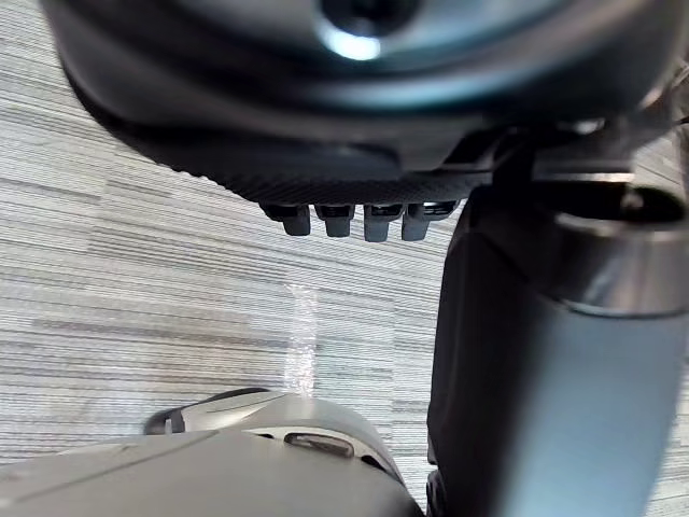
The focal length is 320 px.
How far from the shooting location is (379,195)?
69 mm

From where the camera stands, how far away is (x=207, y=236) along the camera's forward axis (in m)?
0.56

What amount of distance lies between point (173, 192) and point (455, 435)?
622mm

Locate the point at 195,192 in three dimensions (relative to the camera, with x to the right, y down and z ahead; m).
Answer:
(-0.287, -0.145, 0.564)

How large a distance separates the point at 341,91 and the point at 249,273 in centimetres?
56.3

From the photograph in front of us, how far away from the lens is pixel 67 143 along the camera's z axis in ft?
1.66

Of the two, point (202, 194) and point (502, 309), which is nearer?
point (502, 309)

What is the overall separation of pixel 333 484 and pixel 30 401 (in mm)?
539

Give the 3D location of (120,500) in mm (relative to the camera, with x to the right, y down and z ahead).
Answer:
(-88, 83, 116)

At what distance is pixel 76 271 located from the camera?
0.48 metres

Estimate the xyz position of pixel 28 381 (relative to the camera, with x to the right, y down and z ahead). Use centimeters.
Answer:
(-45.4, 14.7, 43.1)

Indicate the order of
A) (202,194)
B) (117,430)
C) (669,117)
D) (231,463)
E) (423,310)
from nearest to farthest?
(231,463)
(669,117)
(117,430)
(202,194)
(423,310)

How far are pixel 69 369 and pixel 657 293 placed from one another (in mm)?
621

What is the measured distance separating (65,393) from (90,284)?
0.16 m

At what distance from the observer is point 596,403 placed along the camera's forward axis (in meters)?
0.04

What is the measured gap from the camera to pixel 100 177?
513 mm

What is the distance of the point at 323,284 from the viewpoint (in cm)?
62.1

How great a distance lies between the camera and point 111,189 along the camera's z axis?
0.52 meters

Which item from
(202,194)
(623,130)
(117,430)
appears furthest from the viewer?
(202,194)

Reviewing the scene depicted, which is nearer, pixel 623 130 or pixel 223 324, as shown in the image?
pixel 623 130

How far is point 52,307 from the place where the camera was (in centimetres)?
45.7

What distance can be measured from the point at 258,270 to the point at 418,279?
1.118ft

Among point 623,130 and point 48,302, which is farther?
point 48,302
